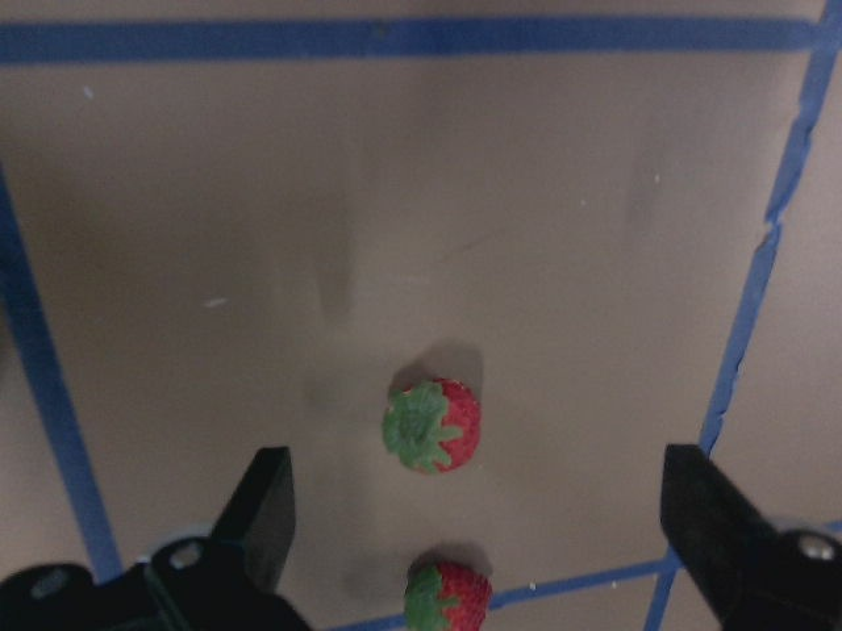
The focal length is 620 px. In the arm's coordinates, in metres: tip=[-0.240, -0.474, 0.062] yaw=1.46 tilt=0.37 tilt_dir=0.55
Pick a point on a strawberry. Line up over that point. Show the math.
Strawberry: pixel (430, 423)
Spot straight below the gripper: (445, 391)
Offset right in the picture ≈ -0.006 m
Offset up in the picture ≈ -0.006 m
Picture right, in the arm's axes = (cos(yaw), sin(yaw)) = (cos(1.46), sin(1.46)) = (0.111, 0.994)
Picture up, in the arm's axes = (-sin(yaw), cos(yaw)) = (-0.994, 0.111)
Move = offset right × picture right + offset up × picture up = -0.006 × (0.111, 0.994) + (-0.006) × (-0.994, 0.111) = (0.005, -0.007) m
Target = tip + move = (-0.240, -0.474) + (0.005, -0.007) = (-0.235, -0.481) m
Distance to move = √(0.005² + (-0.007)²) = 0.009 m
Lined up to begin with (within 0.02 m)? 0.009 < 0.02, so yes
